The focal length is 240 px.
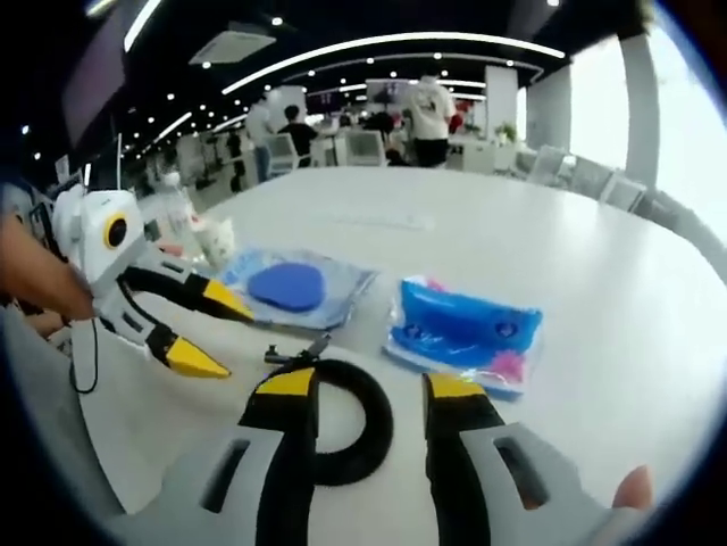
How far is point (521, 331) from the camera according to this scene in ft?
0.55

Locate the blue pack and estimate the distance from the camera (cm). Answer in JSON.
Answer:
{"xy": [460, 331], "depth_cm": 19.3}

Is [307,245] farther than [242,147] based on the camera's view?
No

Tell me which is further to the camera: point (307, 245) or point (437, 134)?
point (437, 134)

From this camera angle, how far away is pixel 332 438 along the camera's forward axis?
14.1 cm

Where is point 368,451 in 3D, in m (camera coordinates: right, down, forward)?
(0.000, 0.122, 0.127)

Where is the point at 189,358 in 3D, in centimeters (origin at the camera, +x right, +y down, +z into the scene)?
(-12.6, 6.4, 12.6)

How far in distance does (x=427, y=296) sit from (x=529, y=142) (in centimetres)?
596.2

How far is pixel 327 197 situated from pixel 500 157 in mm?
3077

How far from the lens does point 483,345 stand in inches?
7.27

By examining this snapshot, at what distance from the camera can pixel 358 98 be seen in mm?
4354

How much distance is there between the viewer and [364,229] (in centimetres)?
43.4

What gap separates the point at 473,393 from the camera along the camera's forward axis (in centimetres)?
8.2

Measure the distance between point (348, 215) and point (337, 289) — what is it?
0.857 feet

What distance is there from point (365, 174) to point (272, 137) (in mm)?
2420

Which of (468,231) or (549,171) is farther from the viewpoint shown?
(549,171)

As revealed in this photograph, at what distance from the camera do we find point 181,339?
0.13 m

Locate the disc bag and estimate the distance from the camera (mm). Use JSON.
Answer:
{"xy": [291, 291], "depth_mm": 273}

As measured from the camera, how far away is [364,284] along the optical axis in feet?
0.86
